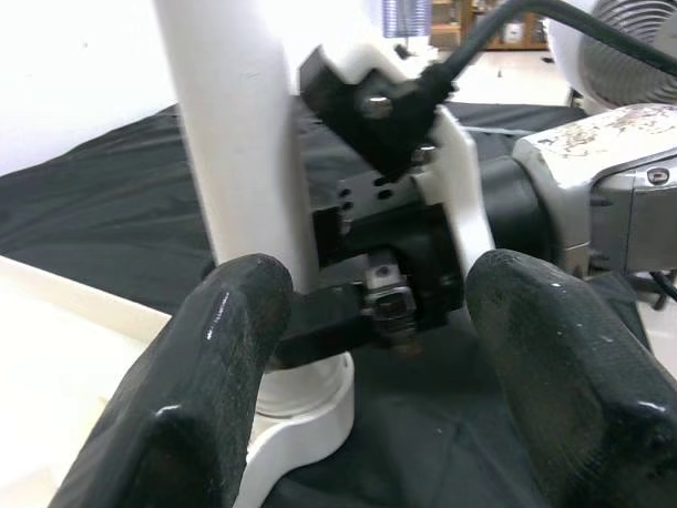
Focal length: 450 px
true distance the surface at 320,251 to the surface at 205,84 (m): 0.067
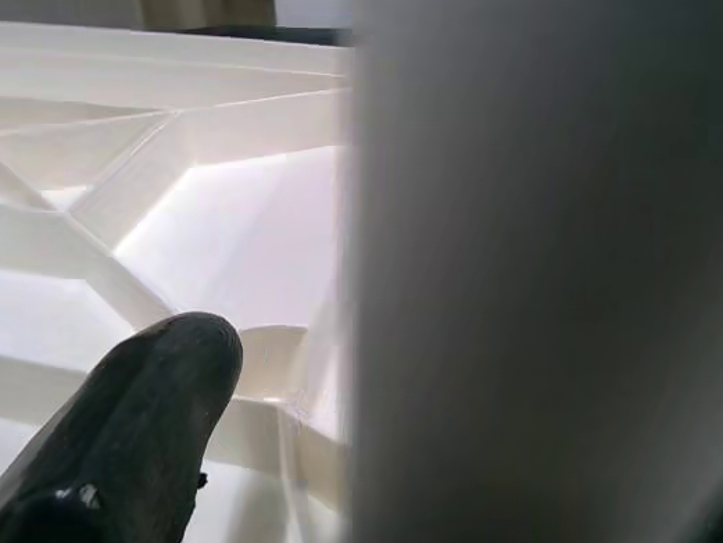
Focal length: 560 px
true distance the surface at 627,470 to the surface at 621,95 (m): 0.049
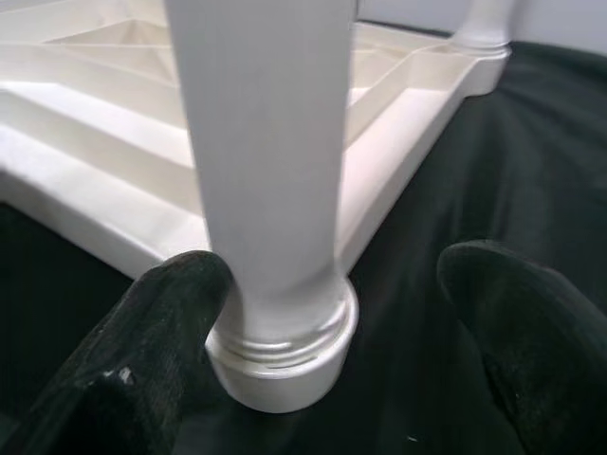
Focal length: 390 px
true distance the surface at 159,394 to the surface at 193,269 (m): 0.026
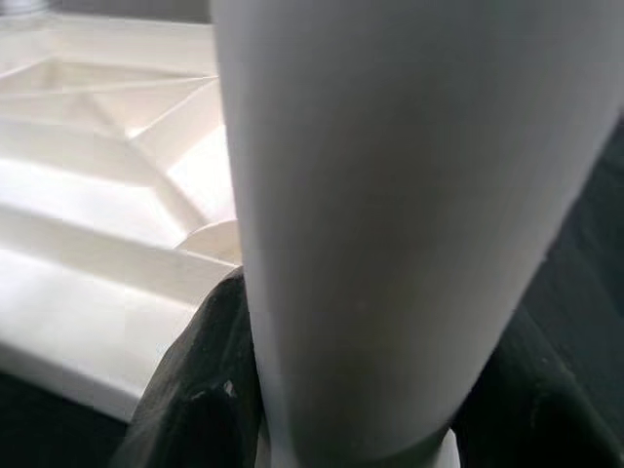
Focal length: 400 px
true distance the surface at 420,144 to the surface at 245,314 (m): 0.038
